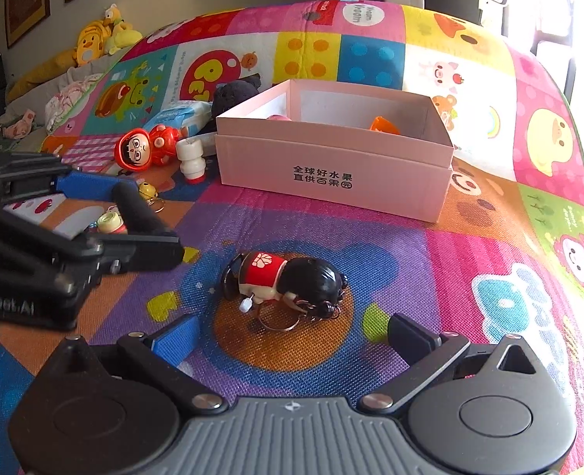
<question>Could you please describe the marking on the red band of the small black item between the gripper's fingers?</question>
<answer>The red band has a white paw-print-like marking on it.</answer>
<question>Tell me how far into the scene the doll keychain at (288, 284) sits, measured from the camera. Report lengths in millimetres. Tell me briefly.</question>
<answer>Seen from the camera, the doll keychain at (288, 284) lies at a depth of 146 millimeters.</answer>
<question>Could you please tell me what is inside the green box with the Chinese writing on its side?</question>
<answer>The box is pink, with something orange inside.</answer>
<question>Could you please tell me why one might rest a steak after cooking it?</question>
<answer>To help it keep its juices.</answer>
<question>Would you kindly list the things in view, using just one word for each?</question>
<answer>Box, mat, gripper, keychain, figurines, packet, toys</answer>
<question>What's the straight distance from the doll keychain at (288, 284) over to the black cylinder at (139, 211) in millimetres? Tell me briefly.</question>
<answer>distance from the doll keychain at (288, 284) to the black cylinder at (139, 211) is roughly 89 millimeters</answer>
